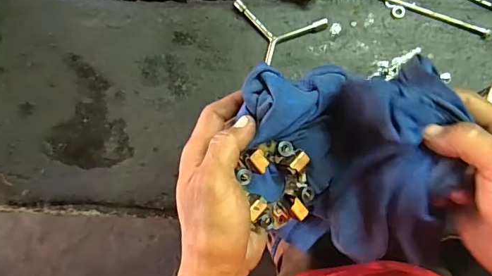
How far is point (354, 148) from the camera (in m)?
0.280
